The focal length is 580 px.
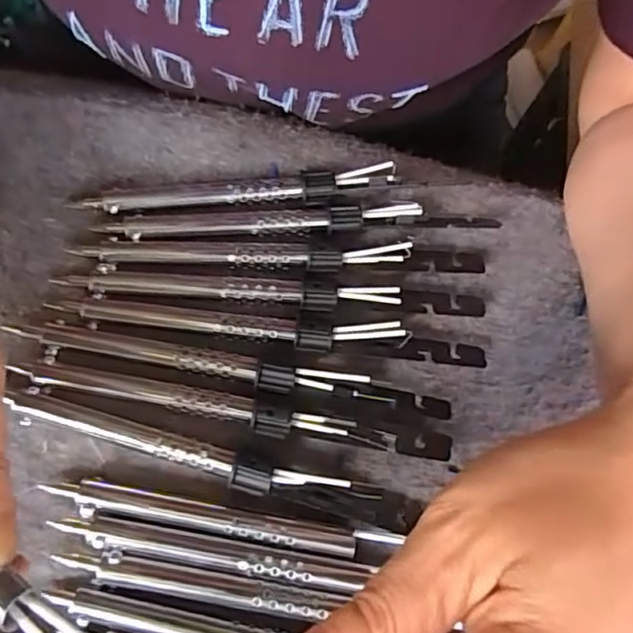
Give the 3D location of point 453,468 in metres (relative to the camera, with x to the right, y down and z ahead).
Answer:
(0.058, 0.065, 0.260)

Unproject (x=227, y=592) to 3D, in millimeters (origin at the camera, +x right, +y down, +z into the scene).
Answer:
(-34, 105, 226)

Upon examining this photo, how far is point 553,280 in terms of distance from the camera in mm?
296

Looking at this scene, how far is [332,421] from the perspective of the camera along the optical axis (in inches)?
9.93

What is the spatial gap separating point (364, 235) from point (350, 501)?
0.414ft

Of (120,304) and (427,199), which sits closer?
(120,304)

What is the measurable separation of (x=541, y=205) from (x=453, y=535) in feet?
0.667

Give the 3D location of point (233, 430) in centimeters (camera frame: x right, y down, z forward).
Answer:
(-3.6, 4.9, 25.2)

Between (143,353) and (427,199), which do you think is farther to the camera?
(427,199)

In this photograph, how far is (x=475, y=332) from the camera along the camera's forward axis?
0.281 m

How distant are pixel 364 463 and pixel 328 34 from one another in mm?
191

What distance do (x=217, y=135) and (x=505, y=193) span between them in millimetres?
153

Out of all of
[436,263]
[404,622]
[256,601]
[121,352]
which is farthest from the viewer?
[436,263]

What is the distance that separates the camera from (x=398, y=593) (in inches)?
6.07

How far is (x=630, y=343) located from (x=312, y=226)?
140 millimetres

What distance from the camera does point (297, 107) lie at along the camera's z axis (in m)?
0.297

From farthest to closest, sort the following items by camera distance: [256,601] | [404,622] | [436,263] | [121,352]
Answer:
[436,263] > [121,352] > [256,601] > [404,622]

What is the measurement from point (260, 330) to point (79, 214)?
110 millimetres

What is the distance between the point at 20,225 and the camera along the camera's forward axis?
10.82 inches

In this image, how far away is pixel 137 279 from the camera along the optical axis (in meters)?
0.266

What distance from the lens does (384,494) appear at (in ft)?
0.824

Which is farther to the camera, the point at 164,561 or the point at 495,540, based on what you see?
the point at 164,561

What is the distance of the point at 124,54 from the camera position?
11.38 inches
